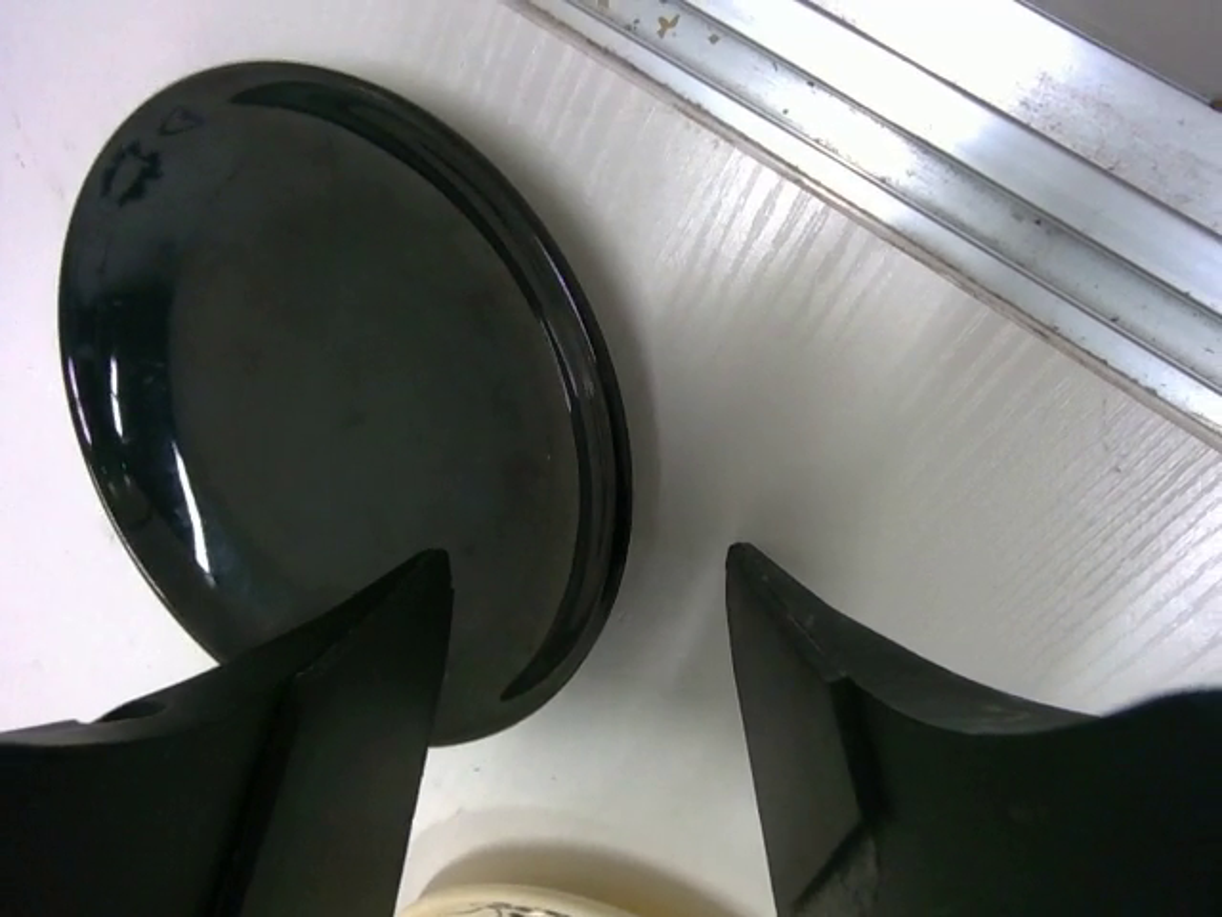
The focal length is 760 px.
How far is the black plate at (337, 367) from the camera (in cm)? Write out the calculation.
Physical size: about 15.0 cm
Opposite edges: (184, 80), (506, 724)
Size in pixels = sqrt((506 - 184)^2 + (724 - 80)^2) = 720 px
Depth = focal length * physical size / size in pixels = 760 * 15.0 / 720 = 15.8 cm
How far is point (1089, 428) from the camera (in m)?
0.123
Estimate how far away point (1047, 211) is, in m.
0.119
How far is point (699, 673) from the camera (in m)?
0.166
